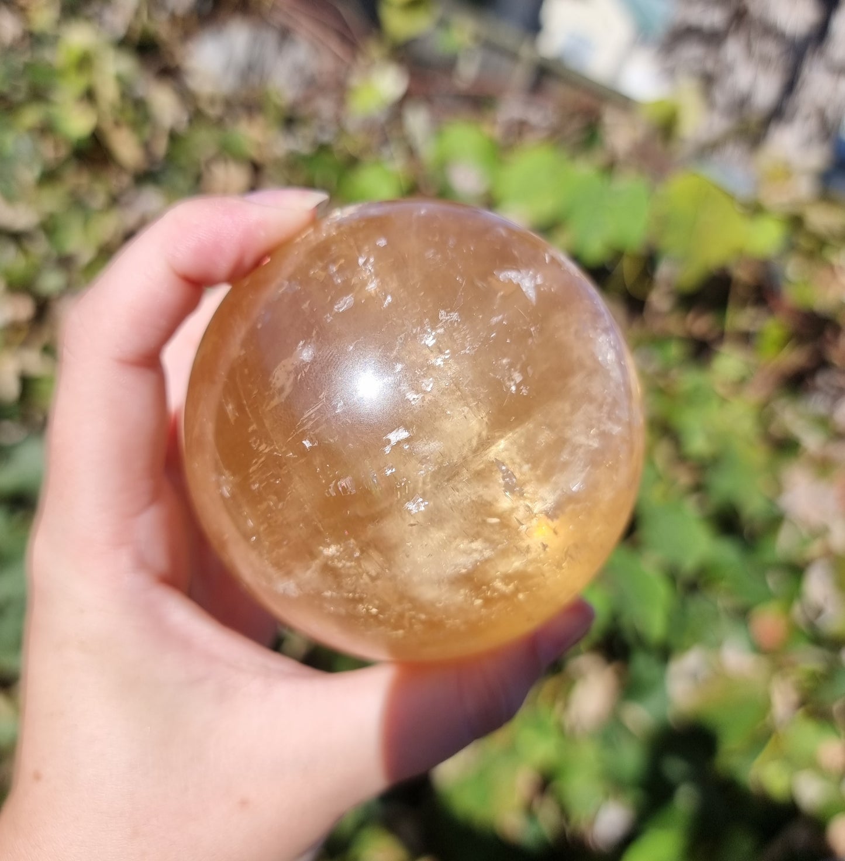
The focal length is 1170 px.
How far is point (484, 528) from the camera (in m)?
0.21
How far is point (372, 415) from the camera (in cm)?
20.6
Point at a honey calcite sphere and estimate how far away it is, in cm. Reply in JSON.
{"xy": [412, 431], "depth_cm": 20.5}
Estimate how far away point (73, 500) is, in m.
0.24
